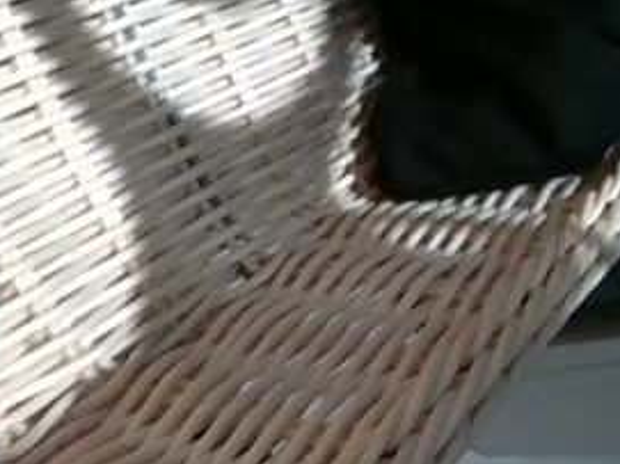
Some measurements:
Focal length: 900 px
[request] In this picture, how far from the camera is the spot at (410, 97)? Roughly is fine.
[reply] 27cm.
[request] Find the distance between the spot at (554, 104) and the camera. Roughly is fine.
[reply] 26cm.
[request] Please compare the spot at (490, 104) and the spot at (616, 334) and say which is nearer to the camera.
[reply] The spot at (490, 104).
[request] How far is the spot at (488, 387) from me, looking through this camera? Roughly is fine.
[reply] 20cm.
